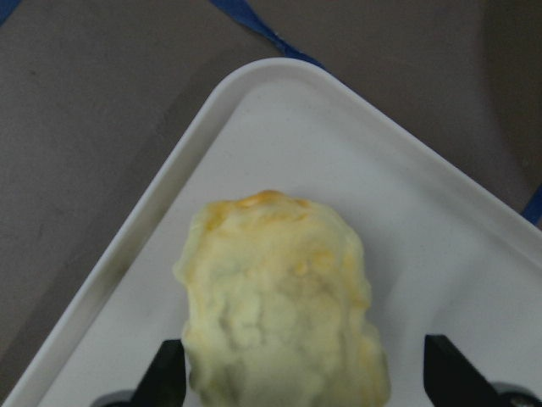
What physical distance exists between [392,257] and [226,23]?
0.12m

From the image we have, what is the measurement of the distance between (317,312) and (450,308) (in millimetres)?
87

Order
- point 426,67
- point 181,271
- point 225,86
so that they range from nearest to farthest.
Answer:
point 181,271, point 225,86, point 426,67

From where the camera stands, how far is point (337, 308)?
0.425 ft

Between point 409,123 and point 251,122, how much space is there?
0.07m

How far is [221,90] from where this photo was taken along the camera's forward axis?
0.513 feet

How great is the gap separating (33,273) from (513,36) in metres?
0.24

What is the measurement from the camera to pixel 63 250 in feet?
0.52

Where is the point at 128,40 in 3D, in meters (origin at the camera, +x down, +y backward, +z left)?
(-0.066, -0.160, 0.060)

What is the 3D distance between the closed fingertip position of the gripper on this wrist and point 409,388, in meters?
0.06

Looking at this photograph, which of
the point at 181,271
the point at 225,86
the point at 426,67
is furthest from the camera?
the point at 426,67

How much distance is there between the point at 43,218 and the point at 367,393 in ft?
0.46

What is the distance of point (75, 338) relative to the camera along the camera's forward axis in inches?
6.17

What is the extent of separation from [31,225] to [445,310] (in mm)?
184

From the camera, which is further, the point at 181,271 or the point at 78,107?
the point at 78,107

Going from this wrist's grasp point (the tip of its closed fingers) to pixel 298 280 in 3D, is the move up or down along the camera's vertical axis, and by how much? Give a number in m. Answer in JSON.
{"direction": "up", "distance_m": 0.034}

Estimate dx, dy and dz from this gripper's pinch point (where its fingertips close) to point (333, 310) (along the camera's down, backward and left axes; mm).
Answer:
(-24, 30, -8)

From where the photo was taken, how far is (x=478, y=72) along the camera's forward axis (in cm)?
18.3

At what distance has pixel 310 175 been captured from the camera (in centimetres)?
17.1

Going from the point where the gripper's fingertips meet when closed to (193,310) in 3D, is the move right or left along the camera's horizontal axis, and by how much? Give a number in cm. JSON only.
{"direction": "left", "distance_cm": 3.8}

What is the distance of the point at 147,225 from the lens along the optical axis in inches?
6.28

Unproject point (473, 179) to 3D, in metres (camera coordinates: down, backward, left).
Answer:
(-0.010, -0.185, -0.093)

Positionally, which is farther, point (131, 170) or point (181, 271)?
point (131, 170)

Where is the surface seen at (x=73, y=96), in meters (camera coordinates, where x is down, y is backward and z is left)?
(-0.042, -0.157, 0.082)

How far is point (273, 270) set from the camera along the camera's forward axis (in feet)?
0.42

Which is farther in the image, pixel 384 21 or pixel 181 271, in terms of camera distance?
pixel 384 21

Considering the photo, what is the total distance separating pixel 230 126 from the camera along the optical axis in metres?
0.17
